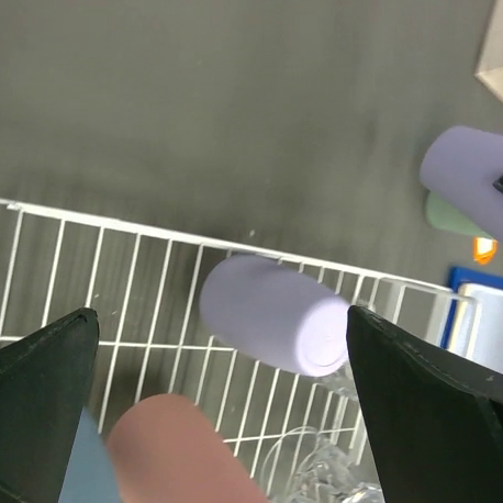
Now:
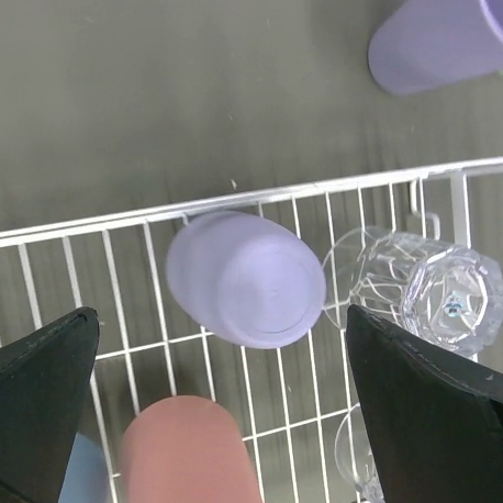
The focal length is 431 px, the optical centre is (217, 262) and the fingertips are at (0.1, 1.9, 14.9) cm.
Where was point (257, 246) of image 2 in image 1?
[329, 303]
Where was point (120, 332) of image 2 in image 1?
[122, 326]
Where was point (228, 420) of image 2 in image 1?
[207, 423]
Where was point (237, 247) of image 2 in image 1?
[316, 300]
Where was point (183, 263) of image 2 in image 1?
[236, 290]
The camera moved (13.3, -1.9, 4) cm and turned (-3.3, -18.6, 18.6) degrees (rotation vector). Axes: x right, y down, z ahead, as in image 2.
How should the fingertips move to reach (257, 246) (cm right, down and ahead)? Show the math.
In image 1: (329, 303)
Lens distortion: small
With the camera's turn undone = (329, 303) rotated by (3.3, 18.6, -18.6) degrees = (500, 214)
Shift in x = 500 - 257 = 243 px
Pixels from centre = 500 - 217 = 283 px
Depth = (focal length * move right - pixels from centre * move ahead) / shift = (431 * 13.3 - 283 * 4) / 243 = (5732.3 - 1132) / 243 = 4600.3 / 243 = 18.9 cm
Right of the camera = (x - centre x) * depth / focal length = (257 - 217) * 18.9 / 431 = 1.8 cm
Down from the camera = (y - centre y) * depth / focal length = (246 - 262) * 18.9 / 431 = -0.7 cm
Offset = (right, down, depth) - fingertips = (1.8, -0.7, 18.9) - (0.1, 1.9, 14.9) = (1.7, -2.6, 4.0) cm
Is that point where the fingertips would close? no
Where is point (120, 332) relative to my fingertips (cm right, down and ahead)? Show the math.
In image 1: (122, 326)
Lens distortion: small
With the camera's turn undone = (122, 326) rotated by (3.3, 18.6, -18.6) degrees = (282, 304)
Shift in x = 282 - 120 = 162 px
Pixels from centre = 282 - 217 = 65 px
Depth = (focal length * move right - pixels from centre * move ahead) / shift = (431 * 13.3 - 65 * 4) / 162 = (5732.3 - 260) / 162 = 5472.3 / 162 = 33.8 cm
Right of the camera = (x - centre x) * depth / focal length = (120 - 217) * 33.8 / 431 = -7.6 cm
Down from the camera = (y - centre y) * depth / focal length = (332 - 262) * 33.8 / 431 = 5.5 cm
Offset = (right, down, depth) - fingertips = (-7.6, 5.5, 33.8) - (0.1, 1.9, 14.9) = (-7.7, 3.6, 18.9) cm
Is that point where the fingertips would close? no
